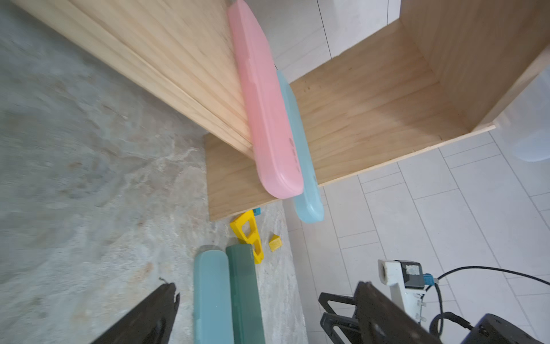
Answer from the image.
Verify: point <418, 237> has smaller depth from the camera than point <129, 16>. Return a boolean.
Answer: false
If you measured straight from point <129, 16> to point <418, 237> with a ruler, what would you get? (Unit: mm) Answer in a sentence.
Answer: The straight-line distance between point <129, 16> and point <418, 237> is 782 mm.
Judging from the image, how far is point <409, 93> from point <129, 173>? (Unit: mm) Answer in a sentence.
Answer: Point <409, 93> and point <129, 173> are 400 mm apart.
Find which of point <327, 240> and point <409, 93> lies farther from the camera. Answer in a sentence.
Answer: Seen from the camera, of point <327, 240> and point <409, 93> the further one is point <327, 240>.
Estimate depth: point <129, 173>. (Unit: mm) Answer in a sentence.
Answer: Point <129, 173> sits 274 mm from the camera.
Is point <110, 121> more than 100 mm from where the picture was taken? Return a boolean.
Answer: true
